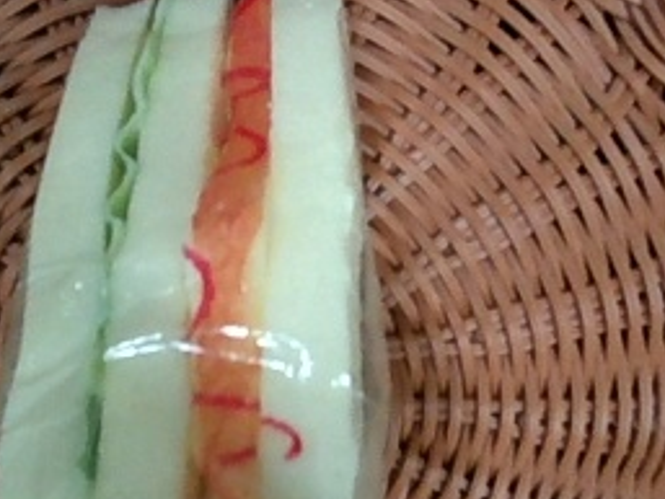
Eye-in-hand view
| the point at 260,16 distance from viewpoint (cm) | 17 |
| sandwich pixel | 182,440 |
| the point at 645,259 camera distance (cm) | 21 |
